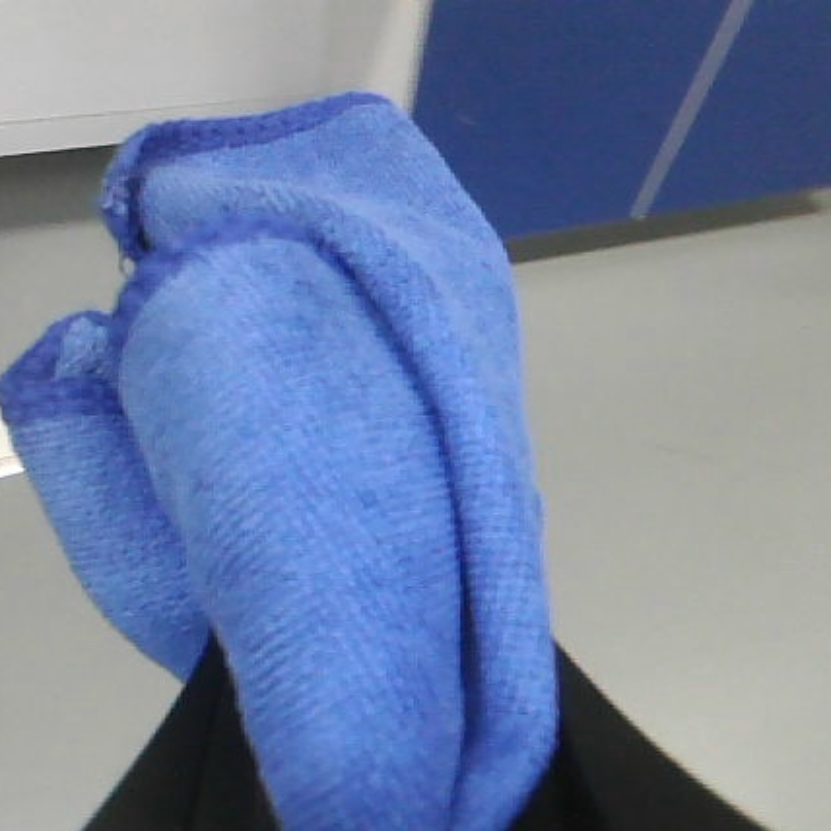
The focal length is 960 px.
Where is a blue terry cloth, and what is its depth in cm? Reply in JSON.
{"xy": [321, 523], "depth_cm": 9.9}
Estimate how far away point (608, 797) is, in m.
0.081
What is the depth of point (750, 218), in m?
1.583
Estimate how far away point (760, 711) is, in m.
1.110
